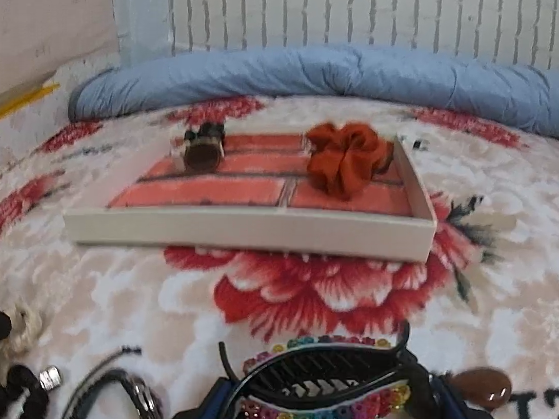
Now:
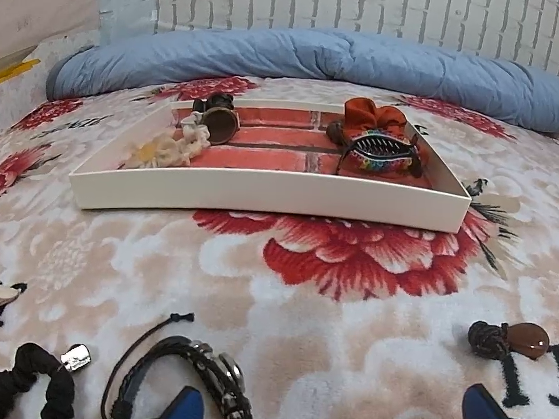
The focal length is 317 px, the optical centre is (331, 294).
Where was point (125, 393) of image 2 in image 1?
[79, 411]
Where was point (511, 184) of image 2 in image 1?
[511, 199]
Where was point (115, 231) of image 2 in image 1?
[99, 265]
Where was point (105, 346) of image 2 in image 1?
[75, 370]
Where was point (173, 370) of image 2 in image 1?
[116, 396]
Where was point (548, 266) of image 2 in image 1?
[538, 294]
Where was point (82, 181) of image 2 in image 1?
[73, 220]
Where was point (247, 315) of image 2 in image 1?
[185, 352]
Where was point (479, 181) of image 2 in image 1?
[473, 198]
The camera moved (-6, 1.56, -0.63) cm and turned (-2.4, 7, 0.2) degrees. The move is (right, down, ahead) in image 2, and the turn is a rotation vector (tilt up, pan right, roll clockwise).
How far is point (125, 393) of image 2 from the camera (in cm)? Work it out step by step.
Match in image 1: (79, 411)
Lens distortion: too large to triangulate
Estimated depth ≈ 11.4 cm
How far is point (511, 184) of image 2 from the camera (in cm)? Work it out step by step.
Match in image 1: (511, 199)
Lens distortion: too large to triangulate
Estimated depth ≈ 34.3 cm
